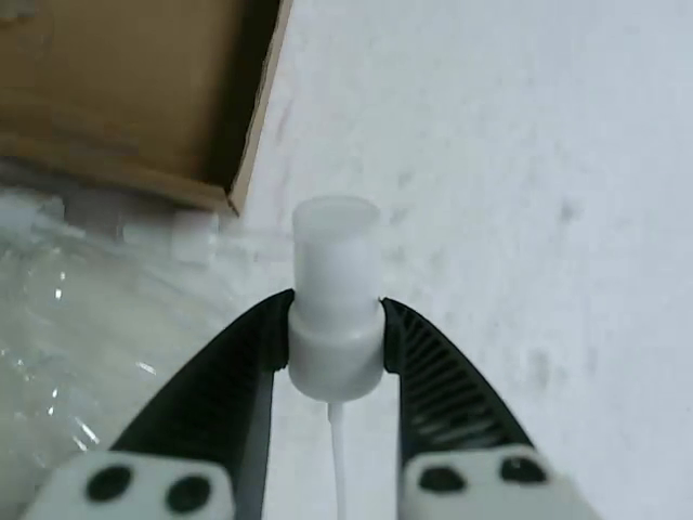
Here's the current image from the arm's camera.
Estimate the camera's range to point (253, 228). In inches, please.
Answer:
9.4 in.
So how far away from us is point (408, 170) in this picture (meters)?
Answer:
0.249 m.
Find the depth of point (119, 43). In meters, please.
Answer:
0.232 m.
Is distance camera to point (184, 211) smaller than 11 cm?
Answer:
No.
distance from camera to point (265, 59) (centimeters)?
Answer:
23.5 cm.
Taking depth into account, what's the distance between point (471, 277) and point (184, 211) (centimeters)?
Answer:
14.4 cm.
